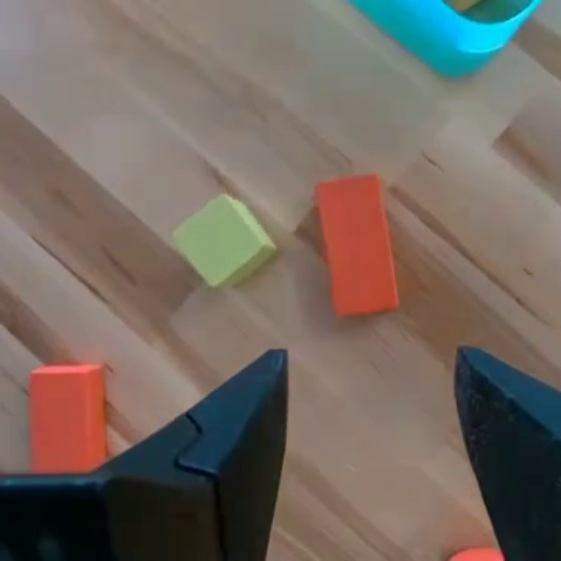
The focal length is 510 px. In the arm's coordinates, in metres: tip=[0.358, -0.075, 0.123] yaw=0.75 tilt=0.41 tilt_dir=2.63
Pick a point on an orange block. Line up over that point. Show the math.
Orange block: at (348, 197)
Going straight down, the gripper lands at: (390, 330)
Gap right in the image ≈ -0.018 m
Gap up in the image ≈ 0.060 m
Image right, in the arm's axes = (cos(yaw), sin(yaw)) = (cos(0.75), sin(0.75)) = (0.732, 0.682)
Image up, in the arm's axes = (-sin(yaw), cos(yaw)) = (-0.682, 0.732)
Move = gap right * image right + gap up * image up = -0.018 * (0.732, 0.682) + 0.060 * (-0.682, 0.732) = (-0.054, 0.032) m
Goal = tip + move = (0.358, -0.075) + (-0.054, 0.032) = (0.304, -0.043) m
Length of the move = sqrt((-0.054)^2 + 0.032^2) = 0.063 m
Lined up to begin with (within 0.02 m)? 0.063 >= 0.02, so no
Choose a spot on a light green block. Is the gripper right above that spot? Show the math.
Light green block: at (223, 243)
Going straight down, the gripper lands at: (390, 330)
Gap right in the image ≈ -0.069 m
Gap up in the image ≈ 0.039 m
Image right, in the arm's axes = (cos(yaw), sin(yaw)) = (cos(0.75), sin(0.75)) = (0.732, 0.682)
Image up, in the arm's axes = (-sin(yaw), cos(yaw)) = (-0.682, 0.732)
Move = gap right * image right + gap up * image up = -0.069 * (0.732, 0.682) + 0.039 * (-0.682, 0.732) = (-0.077, -0.019) m
Goal = tip + move = (0.358, -0.075) + (-0.077, -0.019) = (0.281, -0.094) m
Length of the move = sqrt((-0.077)^2 + (-0.019)^2) = 0.079 m
Lined up (within 0.02 m)? 0.079 >= 0.02, so no
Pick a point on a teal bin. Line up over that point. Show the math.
Teal bin: at (455, 39)
Going straight down, the gripper lands at: (390, 330)
Gap right in the image ≈ 0.026 m
Gap up in the image ≈ 0.110 m
Image right, in the arm's axes = (cos(yaw), sin(yaw)) = (cos(0.75), sin(0.75)) = (0.732, 0.682)
Image up, in the arm's axes = (-sin(yaw), cos(yaw)) = (-0.682, 0.732)
Move = gap right * image right + gap up * image up = 0.026 * (0.732, 0.682) + 0.110 * (-0.682, 0.732) = (-0.056, 0.098) m
Goal = tip + move = (0.358, -0.075) + (-0.056, 0.098) = (0.302, 0.023) m
Length of the move = sqrt((-0.056)^2 + 0.098^2) = 0.113 m
Lined up to begin with (within 0.02 m)? 0.113 >= 0.02, so no
